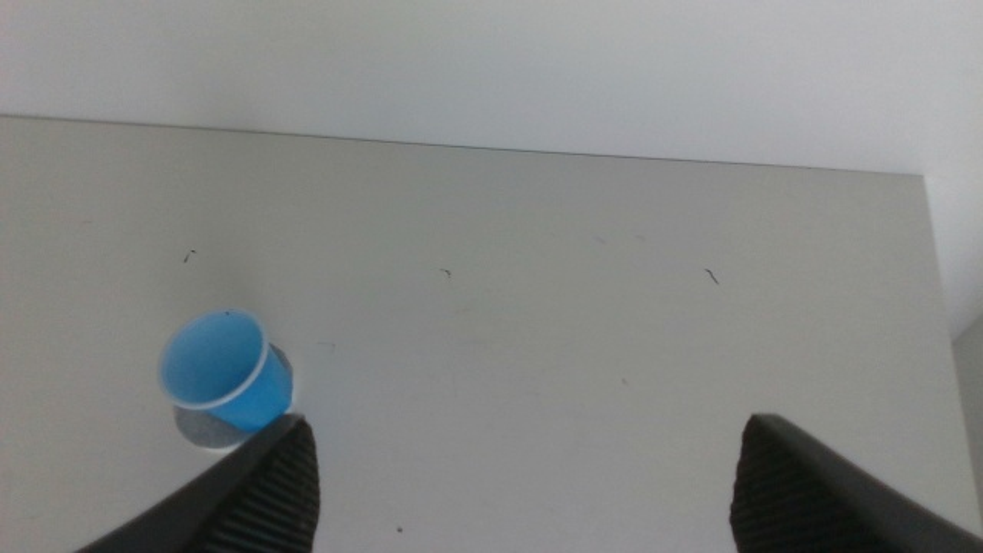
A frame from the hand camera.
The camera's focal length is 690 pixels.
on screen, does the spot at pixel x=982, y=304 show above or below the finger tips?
above
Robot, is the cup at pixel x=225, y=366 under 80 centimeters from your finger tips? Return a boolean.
true
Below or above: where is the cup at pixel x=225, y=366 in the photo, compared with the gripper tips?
above
